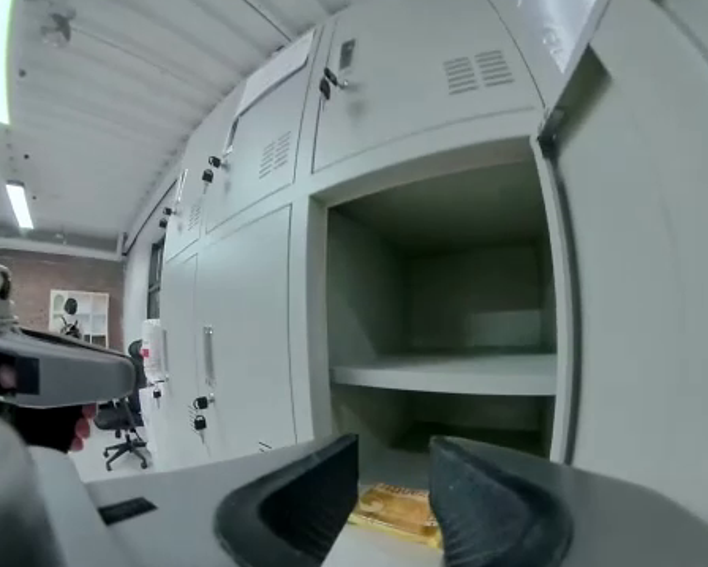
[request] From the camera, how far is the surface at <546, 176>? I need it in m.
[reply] Approx. 0.145 m.
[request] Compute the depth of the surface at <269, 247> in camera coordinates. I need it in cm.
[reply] Approx. 31.4 cm.
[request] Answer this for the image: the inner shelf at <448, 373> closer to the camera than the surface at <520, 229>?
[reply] Yes.
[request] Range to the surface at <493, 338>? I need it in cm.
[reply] Approx. 47.7 cm.
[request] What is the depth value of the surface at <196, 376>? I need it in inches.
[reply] Approx. 16.4 in.
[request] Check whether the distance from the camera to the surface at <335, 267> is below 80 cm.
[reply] Yes.
